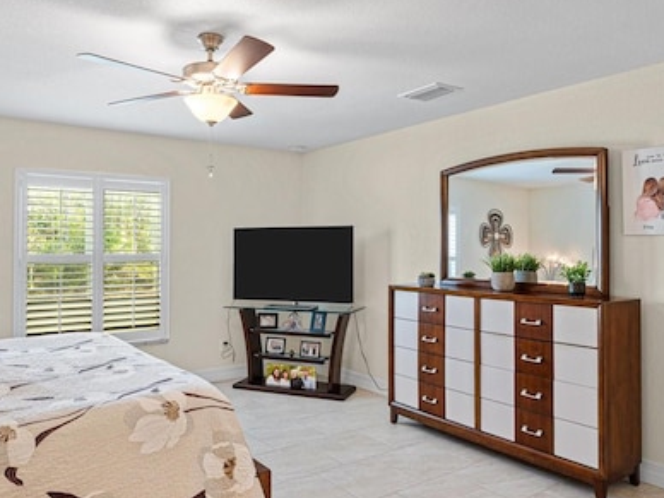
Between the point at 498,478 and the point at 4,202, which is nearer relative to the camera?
the point at 498,478

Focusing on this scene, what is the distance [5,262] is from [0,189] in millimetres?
608

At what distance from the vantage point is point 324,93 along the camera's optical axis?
283cm

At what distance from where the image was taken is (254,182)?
590 cm

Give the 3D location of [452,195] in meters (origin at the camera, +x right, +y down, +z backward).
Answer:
(0.96, -0.43, -4.54)

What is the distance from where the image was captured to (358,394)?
535 cm

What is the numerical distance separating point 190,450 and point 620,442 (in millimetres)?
2408

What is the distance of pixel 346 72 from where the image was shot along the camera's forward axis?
341 cm

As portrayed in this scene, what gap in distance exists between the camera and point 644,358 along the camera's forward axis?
3.43m

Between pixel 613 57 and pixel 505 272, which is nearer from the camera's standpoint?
pixel 613 57

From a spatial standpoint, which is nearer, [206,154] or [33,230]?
[33,230]

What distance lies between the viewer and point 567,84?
3.72 meters

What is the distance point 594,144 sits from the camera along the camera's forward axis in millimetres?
3642

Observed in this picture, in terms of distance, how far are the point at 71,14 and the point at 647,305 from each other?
11.5 feet

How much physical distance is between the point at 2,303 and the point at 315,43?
11.2 ft

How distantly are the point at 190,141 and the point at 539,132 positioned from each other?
3220 millimetres

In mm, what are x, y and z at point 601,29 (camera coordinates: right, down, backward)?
(1322, -1083, -2814)

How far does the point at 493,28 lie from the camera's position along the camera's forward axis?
9.11 feet

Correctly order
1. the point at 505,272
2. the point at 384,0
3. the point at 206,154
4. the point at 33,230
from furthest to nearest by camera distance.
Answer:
the point at 206,154 > the point at 33,230 > the point at 505,272 > the point at 384,0

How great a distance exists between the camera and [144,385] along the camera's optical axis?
2.44 meters

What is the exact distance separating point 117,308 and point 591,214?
13.1ft

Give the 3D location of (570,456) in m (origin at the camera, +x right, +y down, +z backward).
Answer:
(1.35, 1.17, -3.30)

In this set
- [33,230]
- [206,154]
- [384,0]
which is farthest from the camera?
[206,154]
